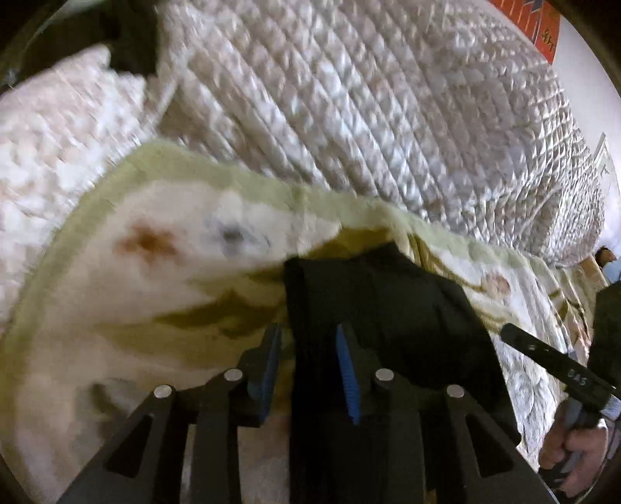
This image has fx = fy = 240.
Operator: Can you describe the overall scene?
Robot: A black gripper reaches over a piece of black cloth lying on a cream blanket with a floral pattern and a green border. Shiny, pale quilted fabric is heaped up behind it. At the right edge, a hand holds another black device.
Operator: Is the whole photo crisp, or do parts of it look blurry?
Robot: Parts of it look blurry.
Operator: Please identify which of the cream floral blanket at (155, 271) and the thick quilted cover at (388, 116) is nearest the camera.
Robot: cream floral blanket
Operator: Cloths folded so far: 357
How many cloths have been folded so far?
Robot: 357 cloths
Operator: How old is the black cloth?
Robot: The photo can't show how old the cloth is.
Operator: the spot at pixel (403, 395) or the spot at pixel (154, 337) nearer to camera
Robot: spot at pixel (403, 395)
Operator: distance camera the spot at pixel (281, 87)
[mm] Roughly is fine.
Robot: 252
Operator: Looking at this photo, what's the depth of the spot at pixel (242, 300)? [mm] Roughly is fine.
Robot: 179
